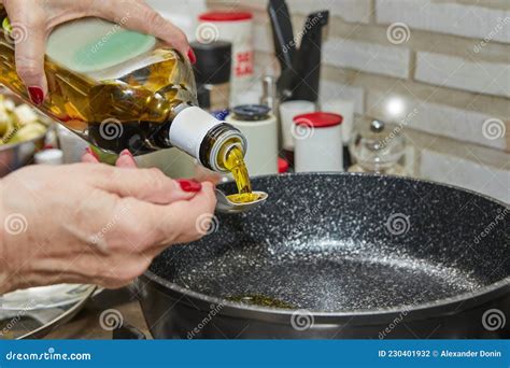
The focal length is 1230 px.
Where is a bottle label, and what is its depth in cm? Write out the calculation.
Pixel: (99, 47)
Endpoints: (47, 43), (151, 50)
Size in pixels = sqrt((151 - 47)^2 + (50 - 43)^2) = 104 px
True size ≈ 7.9 cm
Depth = focal length * true size / size in pixels = 1230 * 7.9 / 104 = 93.4 cm
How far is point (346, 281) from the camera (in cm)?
101.3
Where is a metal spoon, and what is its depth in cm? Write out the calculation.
Pixel: (237, 207)
Endpoints: (216, 204), (267, 198)
Size in pixels = sqrt((267 - 216)^2 + (204 - 198)^2) = 51 px
True size ≈ 3.8 cm
Depth = focal length * true size / size in pixels = 1230 * 3.8 / 51 = 91.6 cm
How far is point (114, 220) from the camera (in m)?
0.819
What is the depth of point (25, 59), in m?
0.946
